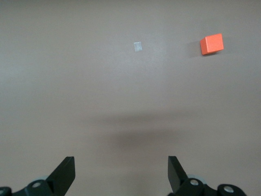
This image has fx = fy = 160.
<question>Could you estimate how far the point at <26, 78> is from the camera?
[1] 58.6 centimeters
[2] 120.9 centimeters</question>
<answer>[1] 58.6 centimeters</answer>
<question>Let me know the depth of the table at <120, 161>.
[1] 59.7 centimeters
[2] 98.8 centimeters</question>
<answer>[1] 59.7 centimeters</answer>
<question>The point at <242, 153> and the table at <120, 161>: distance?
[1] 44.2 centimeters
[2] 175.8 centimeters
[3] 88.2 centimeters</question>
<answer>[1] 44.2 centimeters</answer>
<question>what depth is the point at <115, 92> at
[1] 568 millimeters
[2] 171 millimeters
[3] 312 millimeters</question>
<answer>[1] 568 millimeters</answer>
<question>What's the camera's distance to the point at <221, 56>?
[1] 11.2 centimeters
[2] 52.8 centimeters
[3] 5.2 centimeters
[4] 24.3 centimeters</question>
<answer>[2] 52.8 centimeters</answer>
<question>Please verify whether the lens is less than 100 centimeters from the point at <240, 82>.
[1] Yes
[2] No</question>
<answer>[1] Yes</answer>
